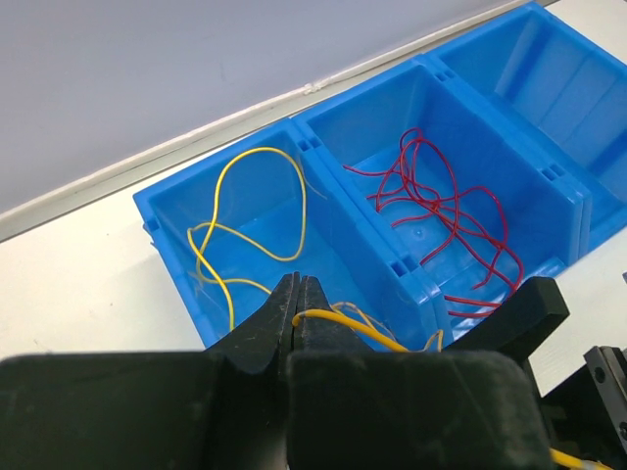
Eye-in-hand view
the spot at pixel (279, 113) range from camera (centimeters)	51.6
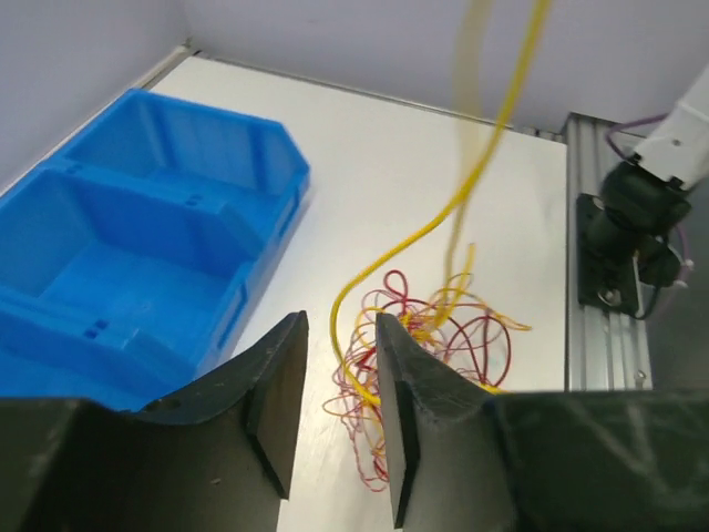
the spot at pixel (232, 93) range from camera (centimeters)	74.7
